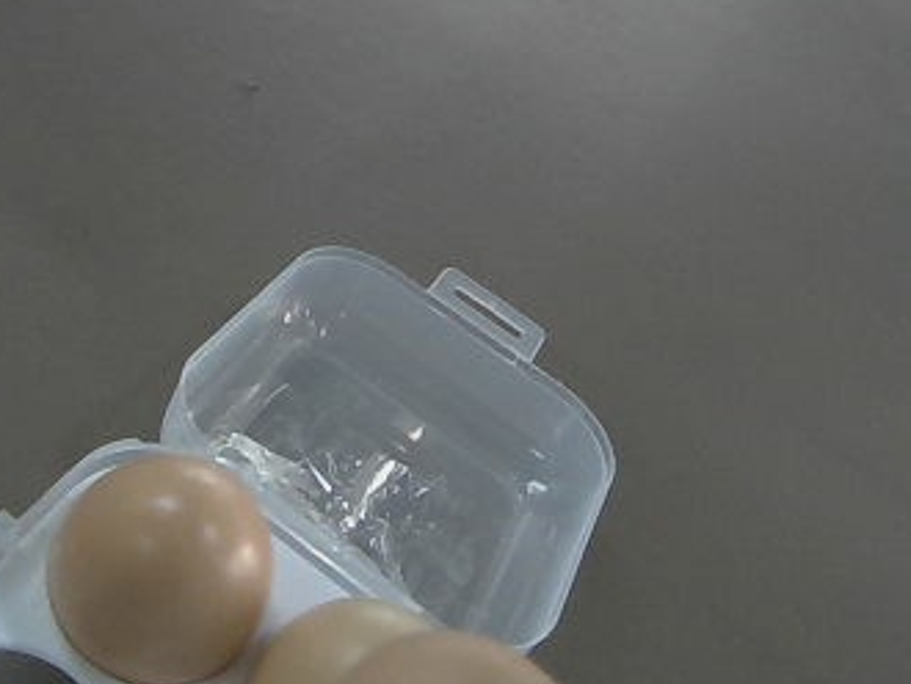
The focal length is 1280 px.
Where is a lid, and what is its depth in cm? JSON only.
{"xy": [393, 423], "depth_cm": 35.3}
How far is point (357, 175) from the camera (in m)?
0.44
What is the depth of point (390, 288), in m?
0.36
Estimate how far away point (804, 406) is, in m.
0.44
